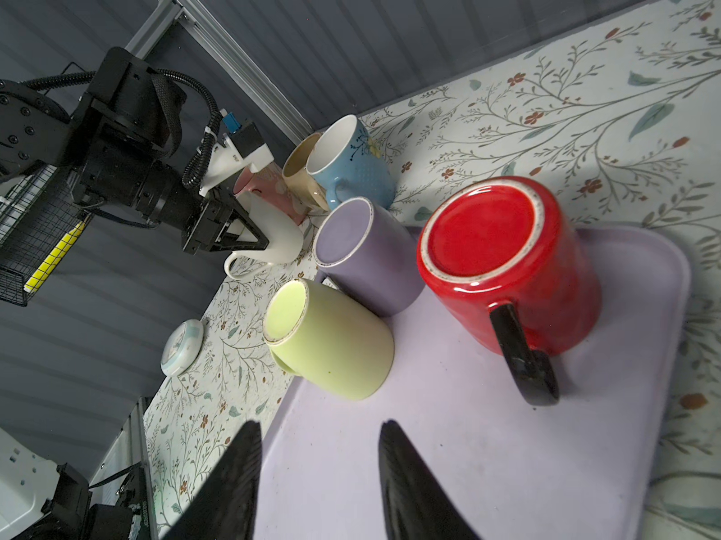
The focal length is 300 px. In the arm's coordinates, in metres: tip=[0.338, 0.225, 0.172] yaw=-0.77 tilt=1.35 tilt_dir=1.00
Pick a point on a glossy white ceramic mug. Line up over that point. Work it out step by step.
Glossy white ceramic mug: at (277, 234)
Where the gripper would land: (495, 512)
Offset right in the image ≈ -0.153 m
Offset up in the image ≈ 0.309 m
Image right, in the arm's axes = (cos(yaw), sin(yaw)) = (cos(-0.77), sin(-0.77)) = (0.718, -0.696)
Image up, in the arm's axes = (-sin(yaw), cos(yaw)) = (0.696, 0.718)
Move = offset right * image right + offset up * image up = -0.153 * (0.718, -0.696) + 0.309 * (0.696, 0.718) = (0.105, 0.328) m
New position = tip + move = (0.338, 0.225) + (0.105, 0.328) = (0.443, 0.553) m
Distance to move = sqrt(0.105^2 + 0.328^2) = 0.344 m
Lined up already (within 0.02 m)? 0.344 >= 0.02, so no
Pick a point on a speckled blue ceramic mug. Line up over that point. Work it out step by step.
Speckled blue ceramic mug: at (347, 158)
Where the gripper would land: (495, 512)
Offset right in the image ≈ -0.007 m
Offset up in the image ≈ 0.286 m
Image right, in the arm's axes = (cos(yaw), sin(yaw)) = (cos(-0.77), sin(-0.77)) = (0.718, -0.696)
Image up, in the arm's axes = (-sin(yaw), cos(yaw)) = (0.696, 0.718)
Move = offset right * image right + offset up * image up = -0.007 * (0.718, -0.696) + 0.286 * (0.696, 0.718) = (0.194, 0.210) m
New position = tip + move = (0.338, 0.225) + (0.194, 0.210) = (0.532, 0.435) m
Distance to move = sqrt(0.194^2 + 0.210^2) = 0.286 m
Lined up already (within 0.02 m)? 0.286 >= 0.02, so no
